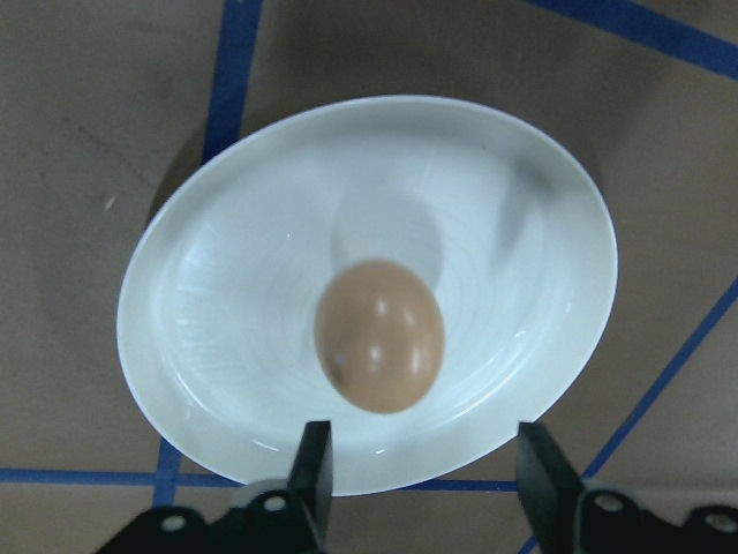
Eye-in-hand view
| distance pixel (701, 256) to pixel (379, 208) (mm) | 153 |
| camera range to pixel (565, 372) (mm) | 235 |
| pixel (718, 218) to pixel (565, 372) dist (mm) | 91 |
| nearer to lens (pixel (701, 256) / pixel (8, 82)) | pixel (8, 82) |
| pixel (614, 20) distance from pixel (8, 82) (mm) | 182 |
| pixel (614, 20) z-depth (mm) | 170 |
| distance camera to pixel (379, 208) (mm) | 186 |
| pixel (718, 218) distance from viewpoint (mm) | 226 |
